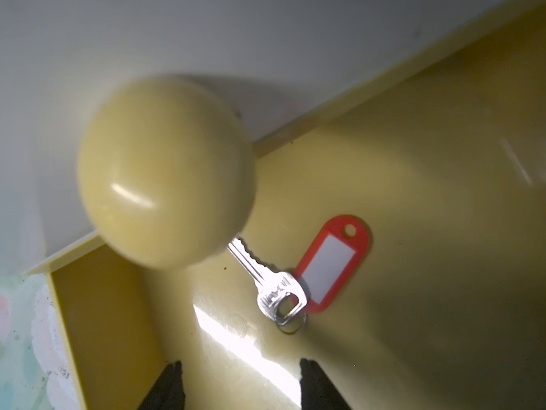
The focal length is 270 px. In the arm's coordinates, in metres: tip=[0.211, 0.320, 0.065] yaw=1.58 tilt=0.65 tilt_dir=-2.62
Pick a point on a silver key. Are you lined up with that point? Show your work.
Silver key: at (277, 286)
Spot straight below the gripper: (268, 331)
Offset right in the image ≈ 0.005 m
Offset up in the image ≈ 0.023 m
Image right, in the arm's axes = (cos(yaw), sin(yaw)) = (cos(1.58), sin(1.58)) = (-0.009, 1.000)
Image up, in the arm's axes = (-sin(yaw), cos(yaw)) = (-1.000, -0.009)
Move = offset right × image right + offset up × image up = 0.005 × (-0.009, 1.000) + 0.023 × (-1.000, -0.009) = (-0.023, 0.005) m
Goal = tip + move = (0.211, 0.320) + (-0.023, 0.005) = (0.188, 0.325) m
Distance to move = √((-0.023)² + 0.005²) = 0.024 m
Lined up (within 0.02 m)? 0.024 ≥ 0.02, so no
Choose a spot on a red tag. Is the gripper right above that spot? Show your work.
Red tag: at (338, 249)
Spot straight below the gripper: (268, 331)
Offset right in the image ≈ 0.035 m
Offset up in the image ≈ 0.041 m
Image right, in the arm's axes = (cos(yaw), sin(yaw)) = (cos(1.58), sin(1.58)) = (-0.009, 1.000)
Image up, in the arm's axes = (-sin(yaw), cos(yaw)) = (-1.000, -0.009)
Move = offset right × image right + offset up × image up = 0.035 × (-0.009, 1.000) + 0.041 × (-1.000, -0.009) = (-0.041, 0.035) m
Goal = tip + move = (0.211, 0.320) + (-0.041, 0.035) = (0.170, 0.355) m
Distance to move = √((-0.041)² + 0.035²) = 0.054 m
Lined up (within 0.02 m)? 0.054 ≥ 0.02, so no
